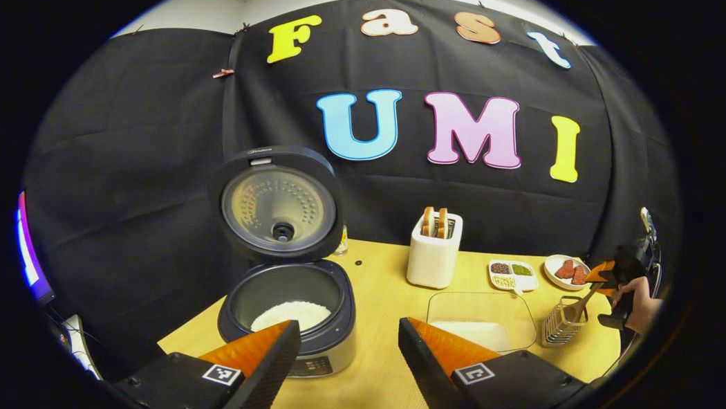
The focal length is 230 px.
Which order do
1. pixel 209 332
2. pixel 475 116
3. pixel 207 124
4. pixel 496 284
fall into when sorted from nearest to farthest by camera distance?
1. pixel 209 332
2. pixel 496 284
3. pixel 475 116
4. pixel 207 124

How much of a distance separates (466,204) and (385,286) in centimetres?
44.1

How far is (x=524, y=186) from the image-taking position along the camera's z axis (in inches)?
25.42

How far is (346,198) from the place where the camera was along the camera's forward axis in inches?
34.64

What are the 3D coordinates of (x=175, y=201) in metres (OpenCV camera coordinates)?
(-0.751, -0.034, 0.659)

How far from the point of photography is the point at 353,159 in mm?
822

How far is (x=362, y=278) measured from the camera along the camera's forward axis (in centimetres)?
60.0

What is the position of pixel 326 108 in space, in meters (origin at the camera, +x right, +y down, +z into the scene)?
(-0.140, -0.439, 0.800)

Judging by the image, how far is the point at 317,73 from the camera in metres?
0.760

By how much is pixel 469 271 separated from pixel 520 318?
0.253 meters

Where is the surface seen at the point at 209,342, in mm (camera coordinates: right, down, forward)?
(-331, 333, 298)

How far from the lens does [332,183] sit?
1.092ft

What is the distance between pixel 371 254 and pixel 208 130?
3.094 feet

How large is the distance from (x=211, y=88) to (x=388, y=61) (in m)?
0.823

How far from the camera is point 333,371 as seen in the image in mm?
249

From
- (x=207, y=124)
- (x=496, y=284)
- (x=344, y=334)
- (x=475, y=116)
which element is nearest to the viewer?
(x=344, y=334)

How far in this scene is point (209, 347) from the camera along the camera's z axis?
0.934ft

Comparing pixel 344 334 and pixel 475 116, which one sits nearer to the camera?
pixel 344 334

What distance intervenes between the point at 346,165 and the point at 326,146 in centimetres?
12.1

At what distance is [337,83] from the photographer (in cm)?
75.5

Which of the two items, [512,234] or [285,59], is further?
[285,59]

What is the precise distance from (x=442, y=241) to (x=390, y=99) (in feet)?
1.931

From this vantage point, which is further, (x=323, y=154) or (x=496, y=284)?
(x=323, y=154)
